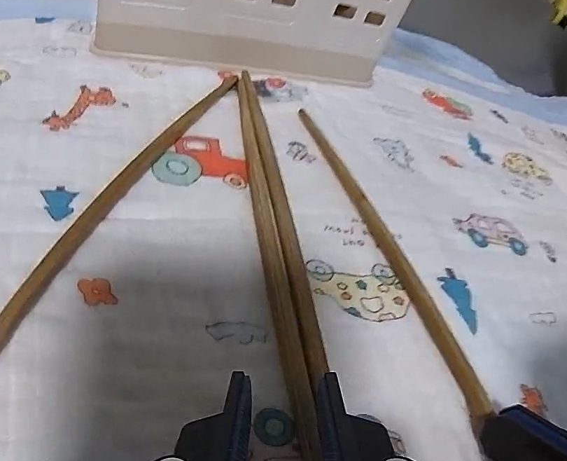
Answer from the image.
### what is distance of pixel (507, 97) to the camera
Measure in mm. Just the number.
391

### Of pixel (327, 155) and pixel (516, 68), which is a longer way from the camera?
pixel (516, 68)

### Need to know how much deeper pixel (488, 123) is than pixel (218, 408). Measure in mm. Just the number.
202

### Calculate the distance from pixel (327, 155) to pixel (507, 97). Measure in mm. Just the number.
289

